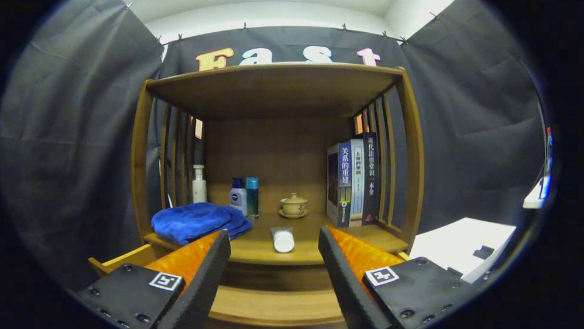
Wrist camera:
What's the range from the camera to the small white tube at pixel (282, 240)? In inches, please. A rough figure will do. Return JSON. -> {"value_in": 13}
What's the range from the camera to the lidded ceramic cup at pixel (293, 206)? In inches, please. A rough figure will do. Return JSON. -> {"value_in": 22}
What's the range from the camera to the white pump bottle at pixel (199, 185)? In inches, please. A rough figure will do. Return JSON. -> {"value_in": 21}
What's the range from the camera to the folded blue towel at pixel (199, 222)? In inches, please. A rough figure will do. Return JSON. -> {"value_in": 13}
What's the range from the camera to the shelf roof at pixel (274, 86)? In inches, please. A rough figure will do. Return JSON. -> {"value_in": 16}
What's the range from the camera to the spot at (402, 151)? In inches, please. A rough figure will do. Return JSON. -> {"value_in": 43}
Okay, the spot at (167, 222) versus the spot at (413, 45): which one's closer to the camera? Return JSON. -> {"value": "spot at (167, 222)"}
